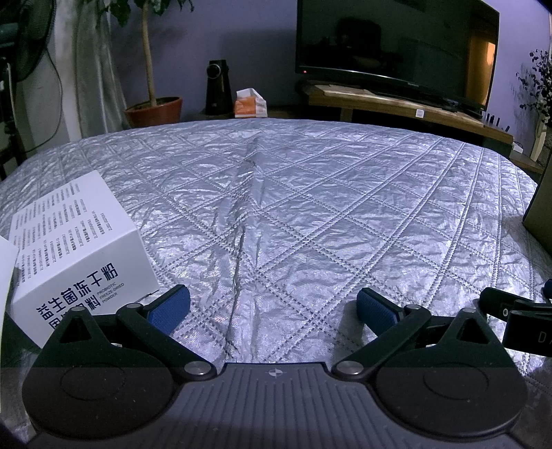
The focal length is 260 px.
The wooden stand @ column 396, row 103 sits 84.1 cm from the camera.
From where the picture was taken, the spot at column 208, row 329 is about 14.1 cm away.
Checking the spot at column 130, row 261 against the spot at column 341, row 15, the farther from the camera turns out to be the spot at column 341, row 15.
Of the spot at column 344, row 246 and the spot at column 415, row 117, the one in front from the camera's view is the spot at column 344, row 246.
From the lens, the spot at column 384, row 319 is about 10.7 cm away.
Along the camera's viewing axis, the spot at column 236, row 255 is 19.2 cm out.
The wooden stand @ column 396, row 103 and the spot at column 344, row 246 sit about 92.4 cm from each other.
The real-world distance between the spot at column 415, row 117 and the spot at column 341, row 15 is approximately 53.2 cm.
